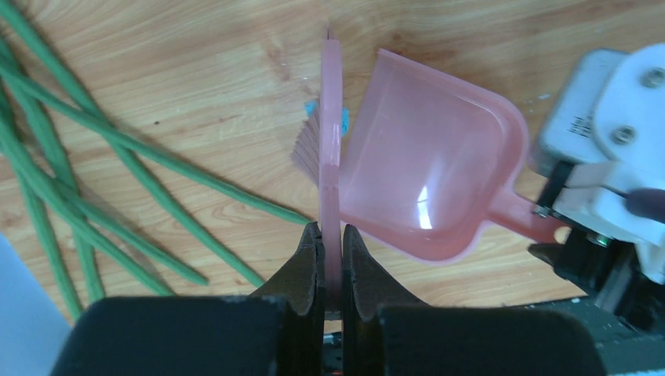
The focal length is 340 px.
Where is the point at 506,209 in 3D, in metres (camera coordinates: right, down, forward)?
(0.120, 0.013, 0.241)

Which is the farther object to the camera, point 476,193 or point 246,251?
point 246,251

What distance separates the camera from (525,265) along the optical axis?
329mm

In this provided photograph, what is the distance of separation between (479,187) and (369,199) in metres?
0.092

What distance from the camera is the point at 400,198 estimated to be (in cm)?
29.5

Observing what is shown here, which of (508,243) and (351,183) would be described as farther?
(508,243)

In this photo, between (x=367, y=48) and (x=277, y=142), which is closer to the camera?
(x=367, y=48)

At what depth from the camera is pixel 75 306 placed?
0.364m

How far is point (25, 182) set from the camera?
0.302 metres

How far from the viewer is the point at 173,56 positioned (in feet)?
0.859

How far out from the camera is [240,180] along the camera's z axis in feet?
0.995

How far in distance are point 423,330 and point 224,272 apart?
34.6 cm

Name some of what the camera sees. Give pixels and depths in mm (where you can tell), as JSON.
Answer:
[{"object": "pink dustpan", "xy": [423, 172], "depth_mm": 286}, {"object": "flat pink brush", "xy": [332, 141]}]

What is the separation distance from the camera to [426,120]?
0.891ft

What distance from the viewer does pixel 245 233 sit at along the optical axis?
0.326 metres

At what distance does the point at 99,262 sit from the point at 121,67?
20.5cm

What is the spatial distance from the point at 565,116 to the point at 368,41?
17.7cm

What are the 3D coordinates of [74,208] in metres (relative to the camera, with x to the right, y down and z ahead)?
(-0.235, 0.016, 0.297)
